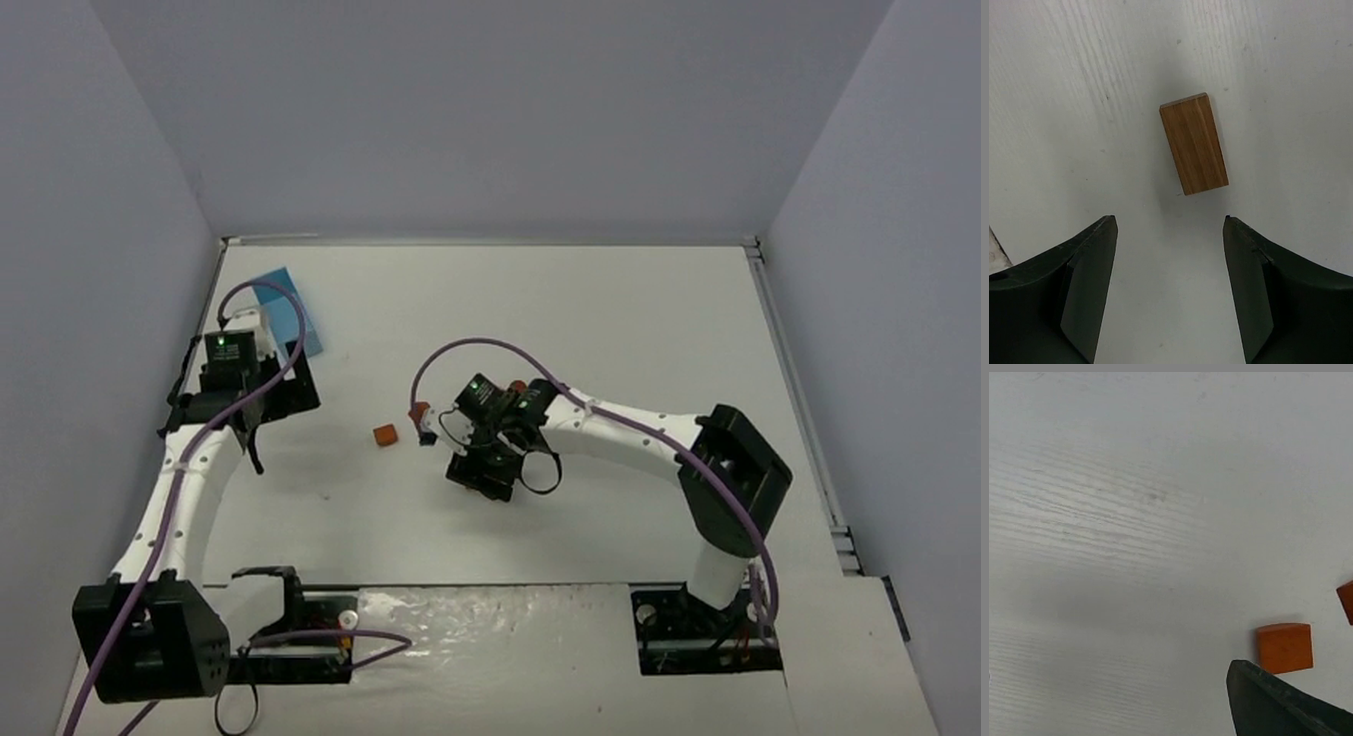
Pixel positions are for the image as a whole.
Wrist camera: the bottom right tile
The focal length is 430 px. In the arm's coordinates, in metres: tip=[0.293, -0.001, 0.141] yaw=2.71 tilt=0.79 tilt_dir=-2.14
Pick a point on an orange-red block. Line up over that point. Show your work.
Orange-red block: pixel (1285, 647)
Spot straight below the gripper: (1087, 625)
Error right in the picture ≈ 0.126 m
Error up in the picture ≈ -0.013 m
Picture right, in the arm's axes = (cos(yaw), sin(yaw)) = (cos(2.71), sin(2.71)) = (-0.908, 0.418)
Picture up, in the arm's axes = (-sin(yaw), cos(yaw)) = (-0.418, -0.908)
Move = error right · picture right + error up · picture up = 0.126 · (-0.908, 0.418) + (-0.013) · (-0.418, -0.908) = (-0.109, 0.064) m
Goal = tip + move = (0.293, -0.001) + (-0.109, 0.064) = (0.184, 0.063) m
Distance to move = √((-0.109)² + 0.064²) = 0.126 m
Lined up before the move (within 0.02 m)? 0.126 ≥ 0.02, so no
